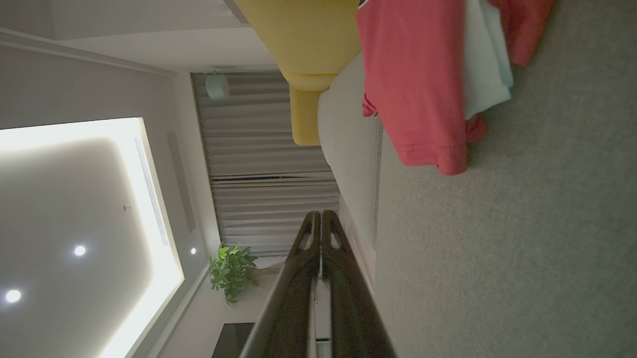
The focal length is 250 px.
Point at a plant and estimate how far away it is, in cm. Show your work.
Position in the image: (231, 271)
Endpoints: (212, 286), (251, 255)
Size in the image = √((251 − 212)² + (286 − 255)²) = 50 px
Physical size ≈ 65.7 cm
Distance from the camera = focal length × physical size / size in the image = 250 × 65.7 / 50 = 328.5 cm
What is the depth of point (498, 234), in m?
0.15
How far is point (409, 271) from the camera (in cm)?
26.9
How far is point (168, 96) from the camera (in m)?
3.23
